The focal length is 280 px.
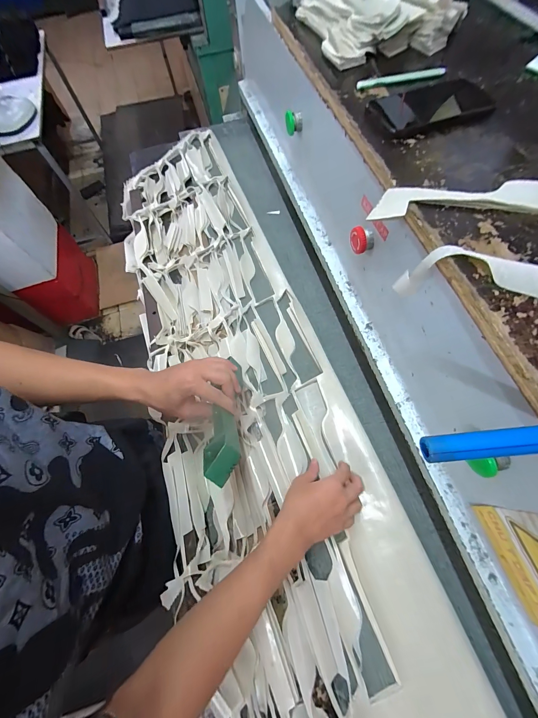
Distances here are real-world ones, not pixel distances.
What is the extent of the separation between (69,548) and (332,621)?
1.204 feet

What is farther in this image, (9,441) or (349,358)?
(349,358)

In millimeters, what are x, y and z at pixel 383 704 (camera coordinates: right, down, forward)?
(152, 459, 373)

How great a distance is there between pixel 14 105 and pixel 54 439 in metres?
2.49

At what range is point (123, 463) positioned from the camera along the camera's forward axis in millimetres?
367

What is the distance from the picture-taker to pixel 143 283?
649 mm

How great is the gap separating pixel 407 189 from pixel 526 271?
0.15 m

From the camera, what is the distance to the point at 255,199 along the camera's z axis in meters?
0.80

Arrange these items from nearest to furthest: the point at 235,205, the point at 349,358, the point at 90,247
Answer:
the point at 349,358 → the point at 235,205 → the point at 90,247

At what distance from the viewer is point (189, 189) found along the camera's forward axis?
79.8 centimetres

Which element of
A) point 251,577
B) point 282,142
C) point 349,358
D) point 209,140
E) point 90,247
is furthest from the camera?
point 90,247

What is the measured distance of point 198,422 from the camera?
1.712 ft

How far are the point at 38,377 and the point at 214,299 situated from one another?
362mm

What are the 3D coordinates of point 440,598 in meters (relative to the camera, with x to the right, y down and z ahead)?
(0.257, 0.358, 0.421)

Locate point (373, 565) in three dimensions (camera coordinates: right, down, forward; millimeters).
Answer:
(163, 322, 439)

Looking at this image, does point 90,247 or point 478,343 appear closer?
point 478,343

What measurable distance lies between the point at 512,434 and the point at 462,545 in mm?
270

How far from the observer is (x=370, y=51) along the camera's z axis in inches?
17.22

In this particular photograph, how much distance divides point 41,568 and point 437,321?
1.500 feet

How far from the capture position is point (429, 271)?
30.5cm

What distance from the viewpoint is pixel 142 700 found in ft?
0.93

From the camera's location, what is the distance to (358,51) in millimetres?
428

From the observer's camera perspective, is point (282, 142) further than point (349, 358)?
Yes
